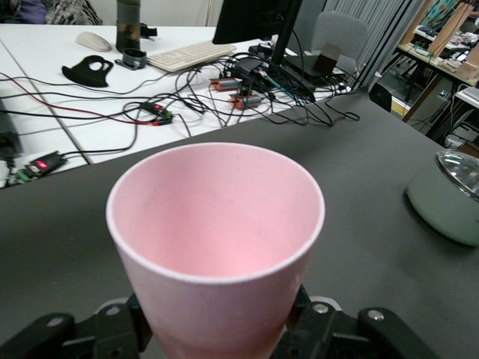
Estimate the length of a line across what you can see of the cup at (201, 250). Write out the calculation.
Actual span: about 5.4 cm
Edges: (117, 250), (310, 250)
Apparent span = 310 - 117 = 193 px
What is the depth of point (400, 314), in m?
0.532
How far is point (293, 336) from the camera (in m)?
0.091
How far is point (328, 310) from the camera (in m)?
0.112
